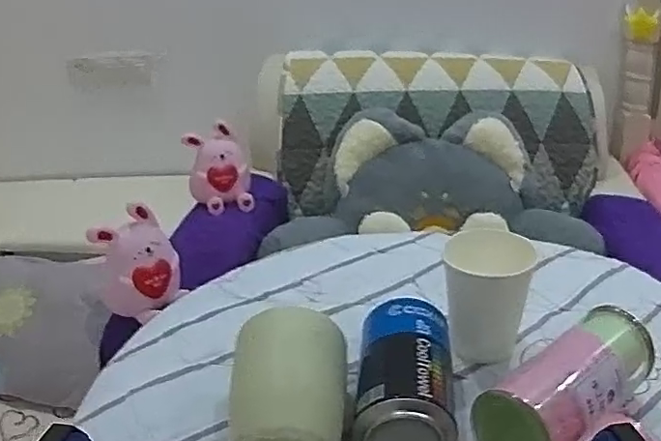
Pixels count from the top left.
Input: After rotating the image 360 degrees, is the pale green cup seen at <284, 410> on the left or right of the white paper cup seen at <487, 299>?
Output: left
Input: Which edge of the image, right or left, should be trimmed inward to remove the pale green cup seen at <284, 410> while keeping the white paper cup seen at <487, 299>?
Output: left
